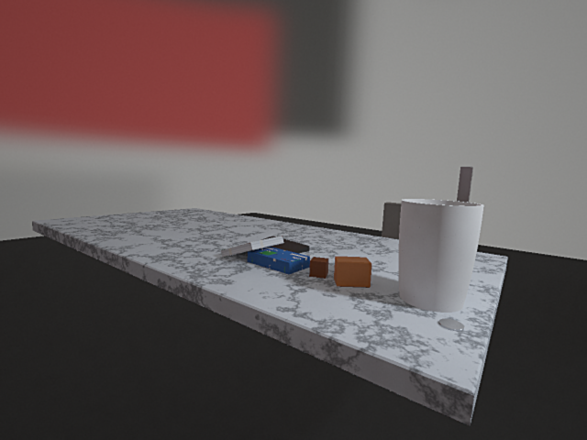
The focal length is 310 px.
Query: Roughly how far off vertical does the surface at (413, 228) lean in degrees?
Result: Approximately 1 degree.
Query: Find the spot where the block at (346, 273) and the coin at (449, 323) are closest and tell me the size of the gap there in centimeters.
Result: Approximately 11.2 centimeters.
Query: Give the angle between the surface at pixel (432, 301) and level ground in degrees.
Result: Approximately 83 degrees.
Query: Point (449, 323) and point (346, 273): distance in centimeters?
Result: Approximately 14.6 centimeters.
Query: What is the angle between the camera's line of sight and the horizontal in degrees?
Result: Approximately 9 degrees.
